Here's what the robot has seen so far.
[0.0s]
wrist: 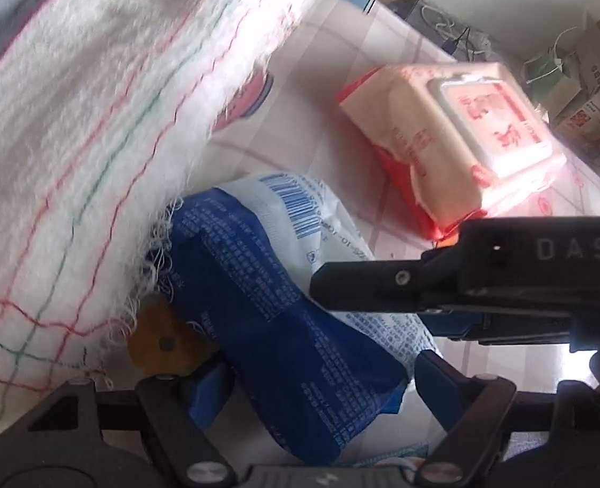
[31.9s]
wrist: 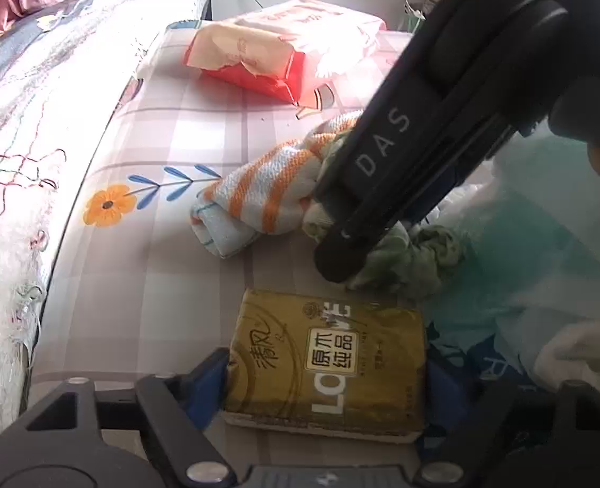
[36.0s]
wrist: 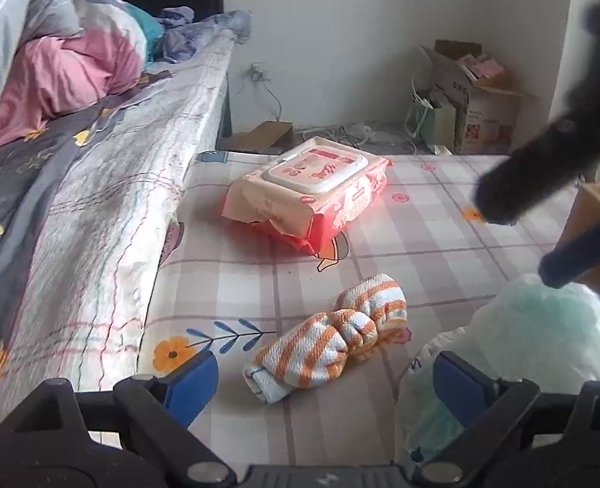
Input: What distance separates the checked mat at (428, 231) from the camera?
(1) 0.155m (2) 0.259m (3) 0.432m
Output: (3)
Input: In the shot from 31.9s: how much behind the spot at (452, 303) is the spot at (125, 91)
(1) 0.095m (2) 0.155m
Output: (2)
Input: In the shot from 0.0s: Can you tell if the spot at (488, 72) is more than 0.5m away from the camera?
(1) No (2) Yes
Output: (1)
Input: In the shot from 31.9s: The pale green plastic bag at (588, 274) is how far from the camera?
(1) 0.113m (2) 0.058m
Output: (1)
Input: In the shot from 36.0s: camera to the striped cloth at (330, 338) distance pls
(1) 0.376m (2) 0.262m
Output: (2)
